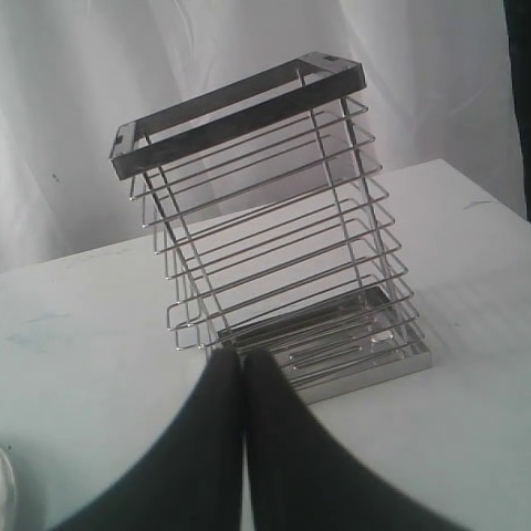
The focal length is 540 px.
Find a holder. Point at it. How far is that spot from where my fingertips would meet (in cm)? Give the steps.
Where the fingertips would meet: pixel (239, 395), depth: about 12.0 cm
Holder: pixel (267, 232), depth: about 64.7 cm
Ahead = object depth - fingertip depth = 64.7 - 12.0 = 52.7 cm
Right of the fingertips: about 4.0 cm
Down from the fingertips: about -4.5 cm
Distance = sqrt(ahead^2 + right^2 + down^2) = sqrt(52.7^2 + 4.0^2 + (-4.5)^2) = 53.0 cm
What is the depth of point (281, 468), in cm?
7.3
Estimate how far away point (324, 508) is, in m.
0.063
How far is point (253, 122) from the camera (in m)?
0.304
